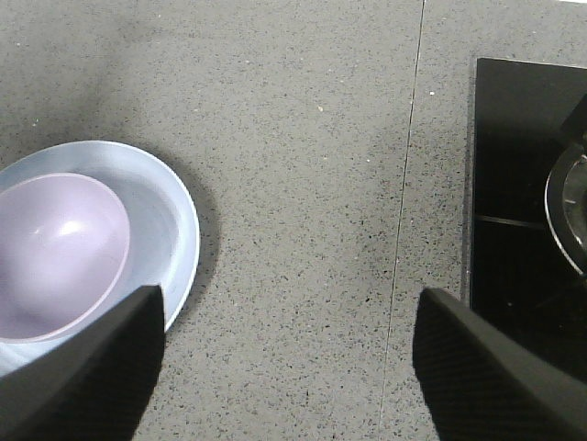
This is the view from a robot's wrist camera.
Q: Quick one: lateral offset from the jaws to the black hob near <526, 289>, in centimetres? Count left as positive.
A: -18.8
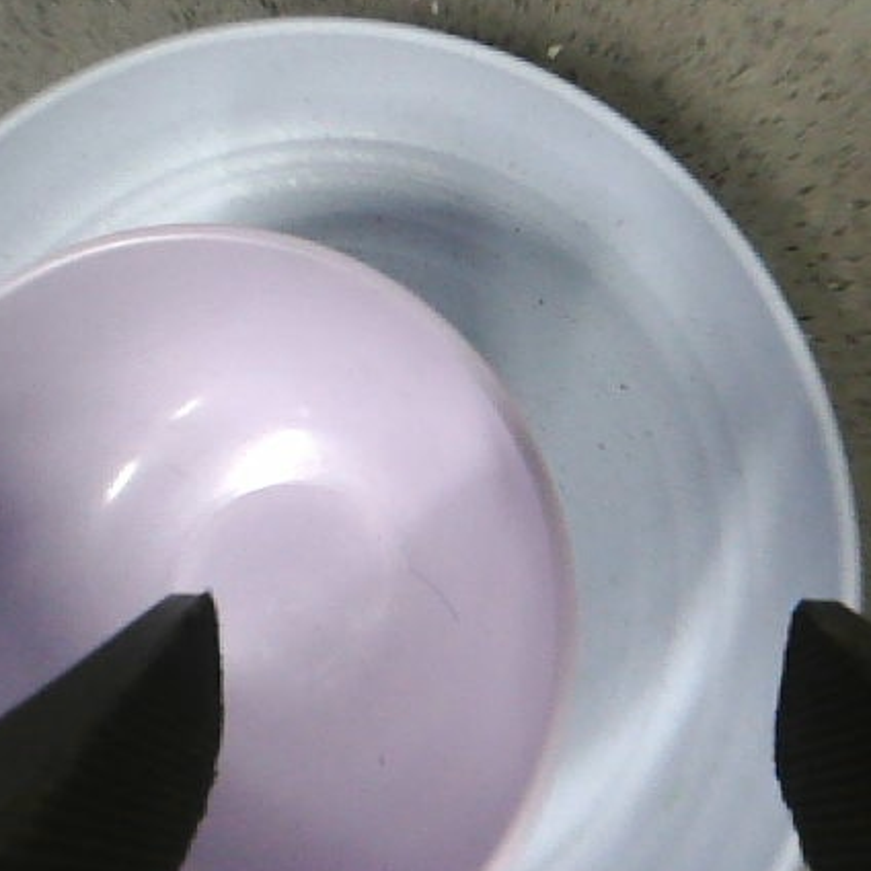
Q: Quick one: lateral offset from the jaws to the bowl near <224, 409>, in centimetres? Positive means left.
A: 6.1
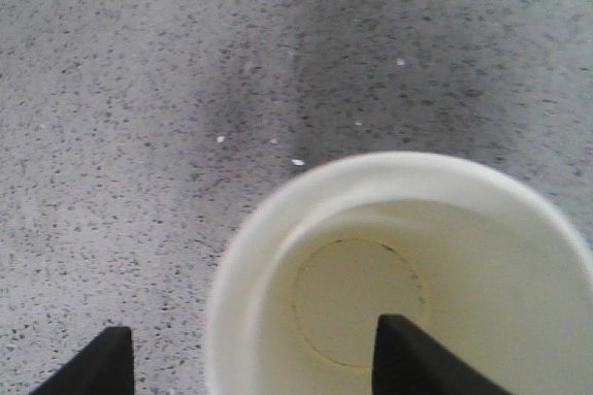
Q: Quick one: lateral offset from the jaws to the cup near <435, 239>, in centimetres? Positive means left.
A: -6.2
